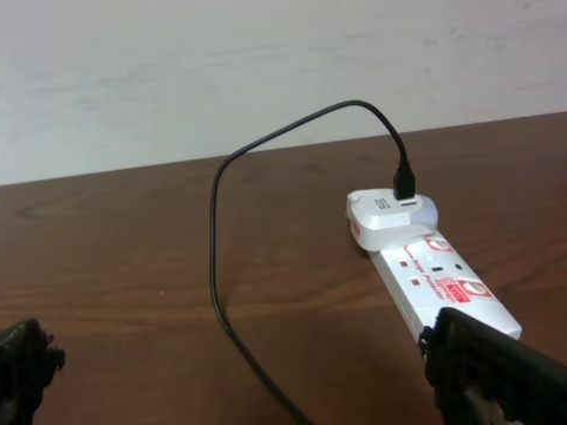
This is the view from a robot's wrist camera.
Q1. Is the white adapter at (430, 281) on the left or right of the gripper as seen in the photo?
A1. right

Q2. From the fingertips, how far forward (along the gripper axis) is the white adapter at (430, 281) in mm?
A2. approximately 170 mm

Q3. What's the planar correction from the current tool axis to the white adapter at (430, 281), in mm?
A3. right: 152 mm / down: 98 mm

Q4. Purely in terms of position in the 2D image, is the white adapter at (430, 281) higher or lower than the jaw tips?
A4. higher

